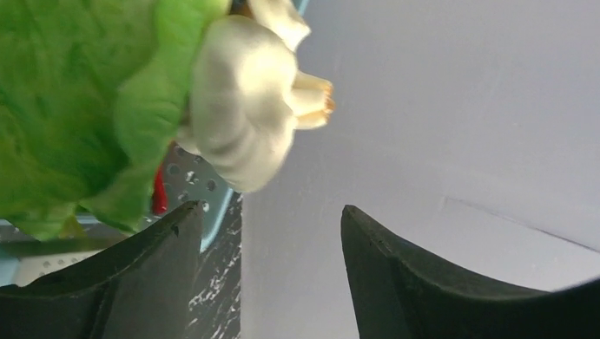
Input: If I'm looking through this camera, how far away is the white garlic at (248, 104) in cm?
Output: The distance between the lens and the white garlic at (248, 104) is 16.6 cm.
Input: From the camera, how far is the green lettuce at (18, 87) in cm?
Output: From the viewpoint of this photo, the green lettuce at (18, 87) is 10.2 cm away.
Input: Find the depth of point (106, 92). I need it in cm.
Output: The distance from the camera to point (106, 92) is 11.2 cm.
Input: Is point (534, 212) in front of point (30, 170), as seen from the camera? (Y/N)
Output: N.
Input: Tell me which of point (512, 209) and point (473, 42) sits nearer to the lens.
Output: Looking at point (512, 209) and point (473, 42), what sits nearer the lens is point (473, 42).
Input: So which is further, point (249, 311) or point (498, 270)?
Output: Between point (249, 311) and point (498, 270), the one lying at greater depth is point (249, 311).
